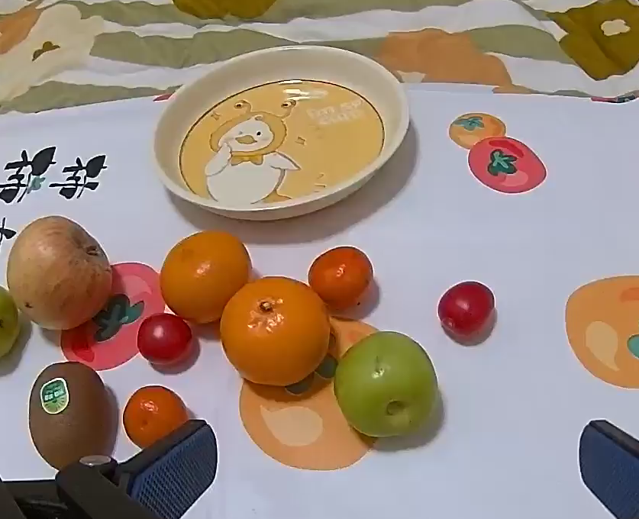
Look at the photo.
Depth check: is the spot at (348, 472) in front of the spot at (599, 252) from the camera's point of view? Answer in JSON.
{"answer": true}
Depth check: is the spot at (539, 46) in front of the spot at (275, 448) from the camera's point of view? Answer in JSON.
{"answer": false}
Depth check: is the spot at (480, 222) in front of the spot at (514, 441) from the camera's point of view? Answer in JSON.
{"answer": false}
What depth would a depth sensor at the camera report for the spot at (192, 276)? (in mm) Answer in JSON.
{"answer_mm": 323}
